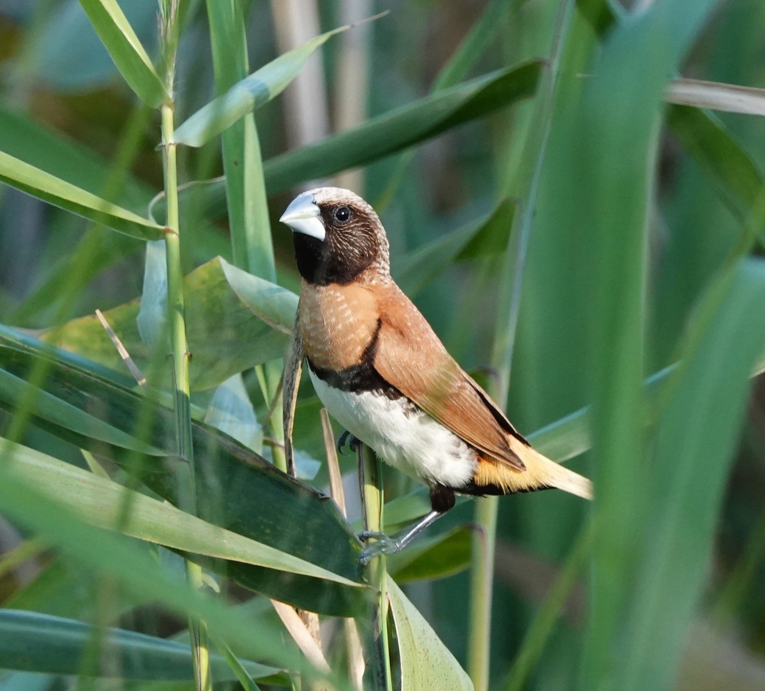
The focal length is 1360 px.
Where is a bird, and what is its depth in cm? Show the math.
Pixel: (398, 370)
Edge pixels: (288, 205), (484, 493)
Apparent span = sqrt((484 - 288)^2 + (493 - 205)^2) = 348 px
Actual span ≈ 9.4 cm
Distance from the camera = focal length * actual span / apparent span = 1360 * 9.4 / 348 = 36.7 cm
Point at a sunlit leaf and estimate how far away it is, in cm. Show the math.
Pixel: (389, 132)
Edge pixels: (180, 196), (539, 73)
Apparent span = sqrt((539 - 180)^2 + (196 - 73)^2) = 379 px
Actual span ≈ 9.6 cm
Distance from the camera = focal length * actual span / apparent span = 1360 * 9.6 / 379 = 34.4 cm
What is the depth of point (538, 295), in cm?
48.6
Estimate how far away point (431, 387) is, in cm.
35.9
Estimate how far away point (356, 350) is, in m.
0.363
